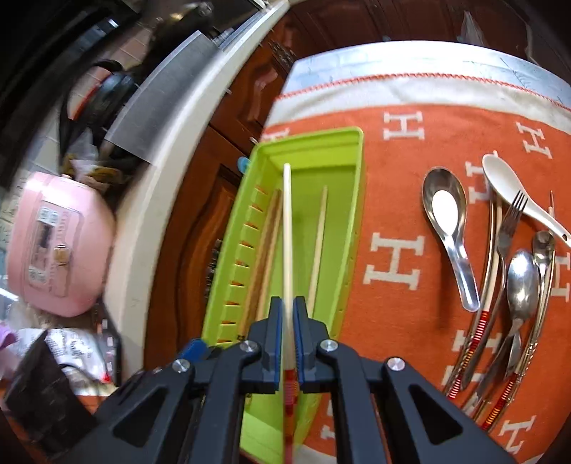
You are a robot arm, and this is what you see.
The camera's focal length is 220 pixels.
**Is it the case that the green tray near x=351, y=150 is closer to the camera than the spot at pixel x=347, y=246?**
no

**depth of the spot at pixel x=261, y=246 relative to the spot at pixel x=263, y=323, how much more
Report lengths in inches. Roughly is fine. Digits only.**
5

**Work out which of the spot at pixel x=413, y=216 and the spot at pixel x=150, y=343 is closer to the camera.**
spot at pixel x=413, y=216

**Could you check which is nearer to the camera, the orange cloth near x=399, y=150 or the spot at pixel x=160, y=116?**
orange cloth near x=399, y=150

